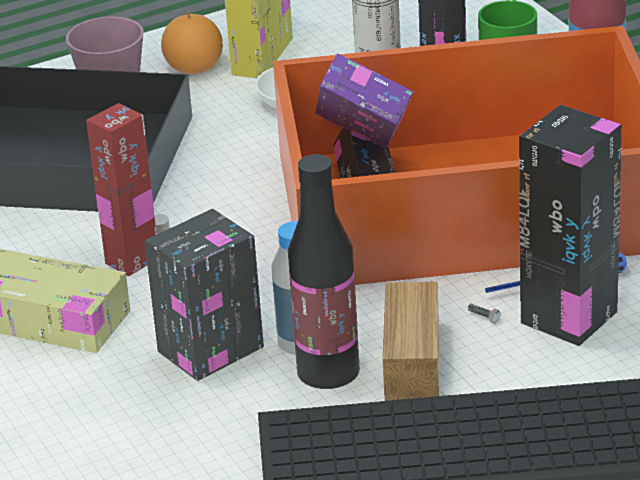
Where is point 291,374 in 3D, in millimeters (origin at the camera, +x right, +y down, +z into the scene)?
(-27, 128, 2111)

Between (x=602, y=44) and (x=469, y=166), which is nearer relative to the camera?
(x=469, y=166)

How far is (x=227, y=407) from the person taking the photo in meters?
2.074

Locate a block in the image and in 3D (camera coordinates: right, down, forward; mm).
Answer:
[411,340], at (85, 93, 2061)

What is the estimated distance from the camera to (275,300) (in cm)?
211.7

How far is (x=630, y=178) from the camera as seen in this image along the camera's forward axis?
219.3 centimetres

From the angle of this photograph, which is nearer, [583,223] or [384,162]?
[583,223]

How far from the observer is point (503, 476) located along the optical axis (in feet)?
6.389

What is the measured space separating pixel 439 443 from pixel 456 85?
54.2 centimetres

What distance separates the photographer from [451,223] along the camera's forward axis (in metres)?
2.200

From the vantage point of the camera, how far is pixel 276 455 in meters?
1.984

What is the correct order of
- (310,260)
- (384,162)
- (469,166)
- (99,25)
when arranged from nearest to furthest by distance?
(310,260) < (469,166) < (384,162) < (99,25)

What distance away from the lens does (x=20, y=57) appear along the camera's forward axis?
4.412 metres

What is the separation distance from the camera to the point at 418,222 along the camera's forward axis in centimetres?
219.5

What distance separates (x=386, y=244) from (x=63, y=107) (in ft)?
1.705

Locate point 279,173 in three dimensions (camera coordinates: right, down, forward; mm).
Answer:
(-44, -72, 2412)

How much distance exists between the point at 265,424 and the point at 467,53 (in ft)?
1.811

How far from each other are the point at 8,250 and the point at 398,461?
1.627 ft
